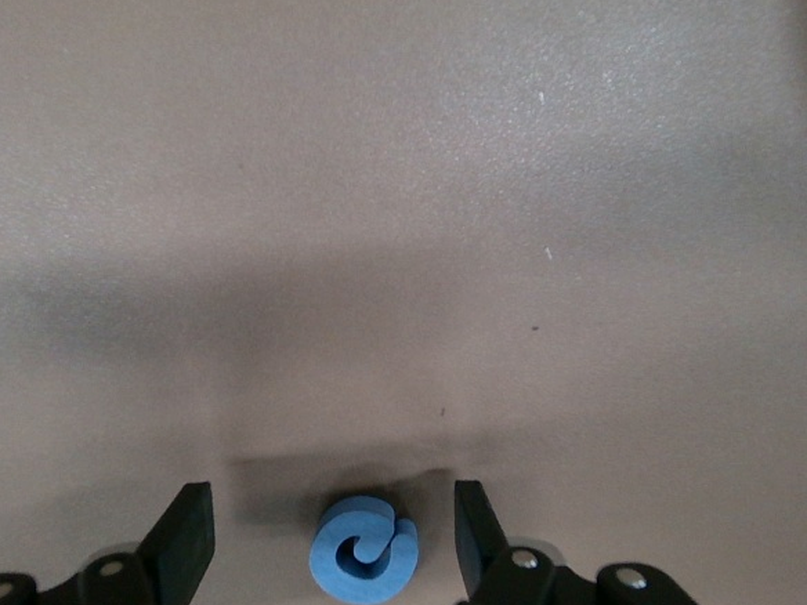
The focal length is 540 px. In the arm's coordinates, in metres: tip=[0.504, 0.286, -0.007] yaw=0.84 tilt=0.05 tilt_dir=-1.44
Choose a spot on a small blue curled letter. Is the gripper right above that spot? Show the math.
Small blue curled letter: at (362, 550)
Going straight down, the gripper lands at: (332, 500)
Error right in the picture: about 0.009 m
Error up in the picture: about -0.010 m
Picture right, in the arm's axes = (cos(yaw), sin(yaw)) = (cos(0.84), sin(0.84)) = (0.667, 0.745)
Picture up, in the arm's axes = (-sin(yaw), cos(yaw)) = (-0.745, 0.667)
Move = error right * picture right + error up * picture up = 0.009 * (0.667, 0.745) + (-0.010) * (-0.745, 0.667) = (0.013, 0.000) m
Target = tip + move = (0.504, 0.286) + (0.013, 0.000) = (0.517, 0.286) m
Length of the move = sqrt(0.013^2 + 0.000^2) = 0.013 m
Lined up (within 0.02 m)? 0.013 < 0.02, so yes
